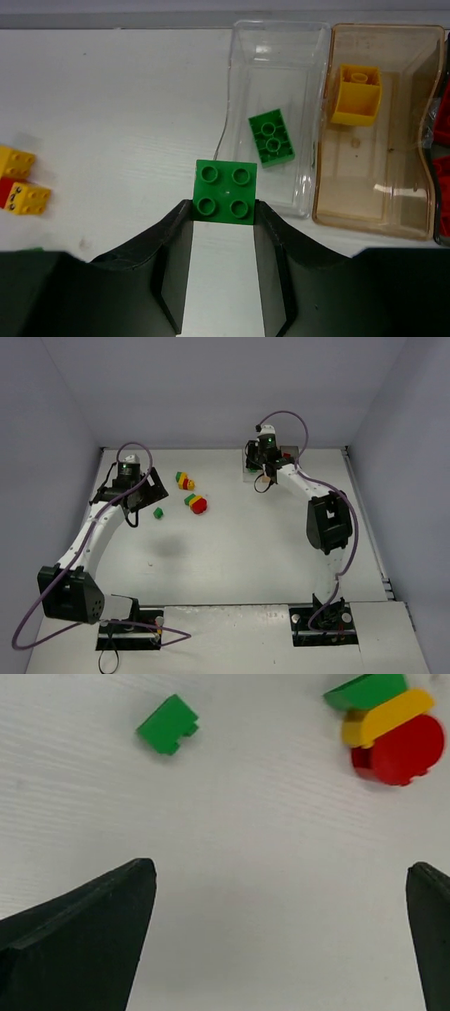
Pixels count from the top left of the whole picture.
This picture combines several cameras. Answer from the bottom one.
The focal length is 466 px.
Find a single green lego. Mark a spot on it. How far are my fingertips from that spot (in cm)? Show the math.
Where the fingertips would meet: at (277, 870), depth ≈ 14.9 cm
Single green lego: at (166, 724), depth ≈ 26.2 cm
Ahead = object depth − fingertip depth = 26.2 − 14.9 = 11.3 cm
Right of the fingertips ≈ -6.7 cm
Down from the fingertips ≈ -7.0 cm
Total distance = √(ahead² + right² + down²) = √(11.3² + (-6.7)² + (-7.0)²) = 14.9 cm
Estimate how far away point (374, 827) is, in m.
0.36
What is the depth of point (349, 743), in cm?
32.5
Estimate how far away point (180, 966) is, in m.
0.32
